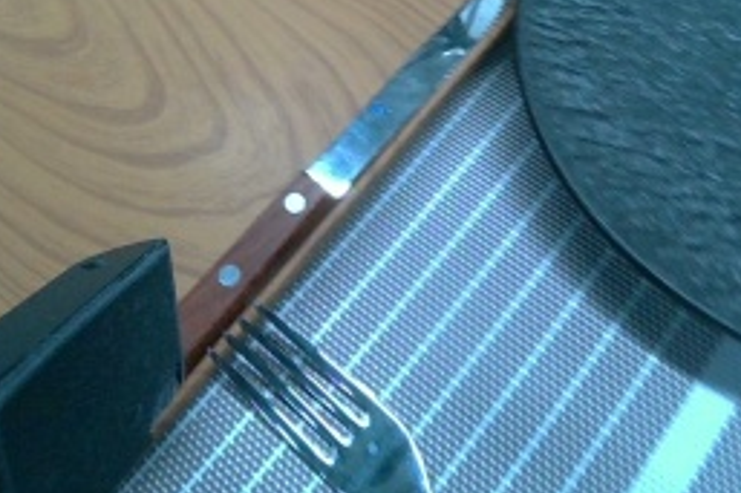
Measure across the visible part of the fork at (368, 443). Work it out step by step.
Physical size ~ 2.3 cm
Opposite edges: (329, 483), (394, 418)
Apparent size = sqrt((394 - 329)**2 + (483 - 418)**2) = 92 px
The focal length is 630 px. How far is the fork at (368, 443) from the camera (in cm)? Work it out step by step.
Distance = focal length * physical size / apparent size = 630 * 2.3 / 92 = 15.8 cm
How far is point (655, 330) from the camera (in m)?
0.171
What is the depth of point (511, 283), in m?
0.179
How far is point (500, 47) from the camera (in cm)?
21.1
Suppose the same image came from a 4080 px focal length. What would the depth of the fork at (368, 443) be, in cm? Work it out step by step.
Distance = focal length * physical size / apparent size = 4080 * 2.3 / 92 = 102.0 cm
